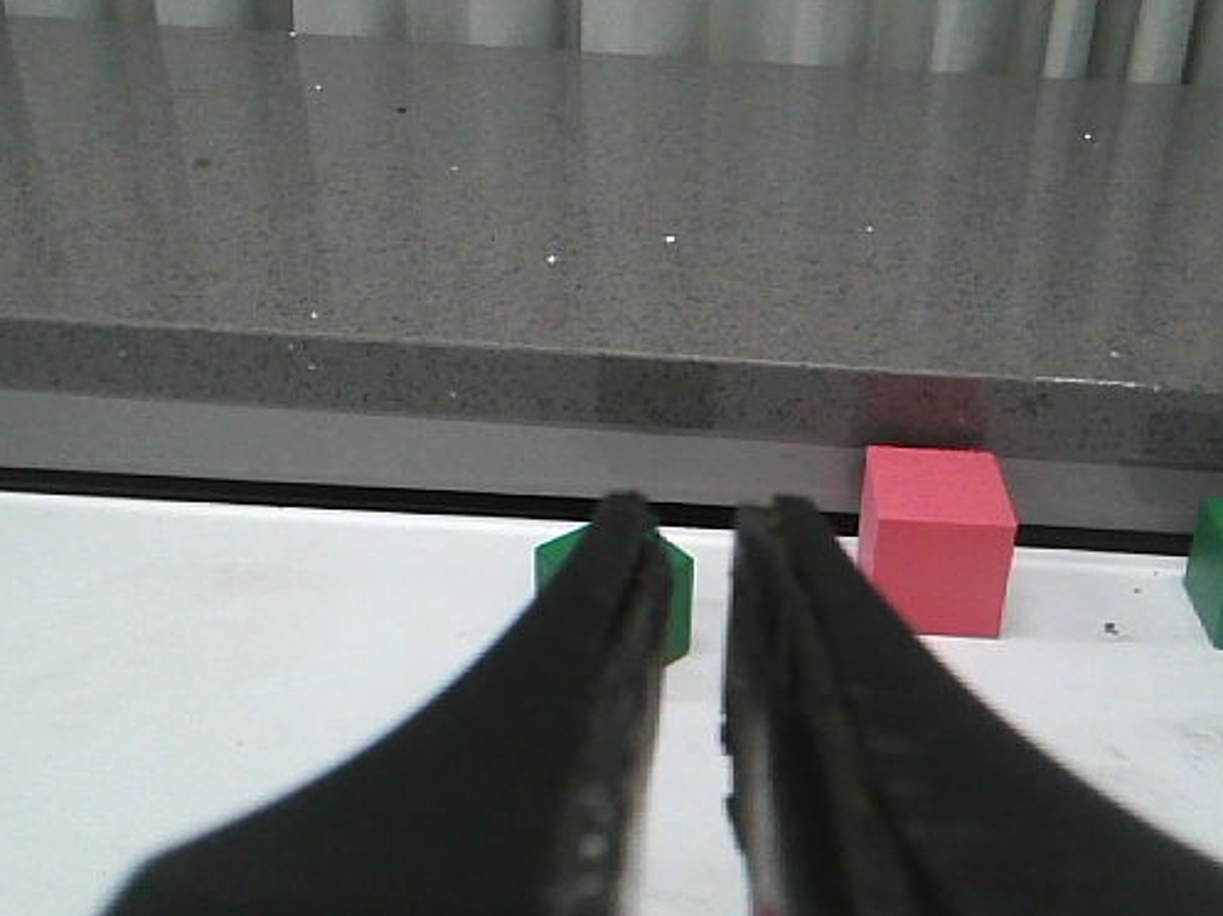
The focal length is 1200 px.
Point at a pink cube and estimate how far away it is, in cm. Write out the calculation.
Location: (936, 530)
Opposite edges: (932, 634), (943, 452)
Size in the image = sqrt((943 - 932)^2 + (634 - 452)^2) = 182 px
Physical size: about 8.1 cm
Distance = focal length * physical size / size in the image = 1200 * 8.1 / 182 = 53.4 cm
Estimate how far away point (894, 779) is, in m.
0.072
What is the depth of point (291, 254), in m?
0.655
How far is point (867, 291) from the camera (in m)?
0.648
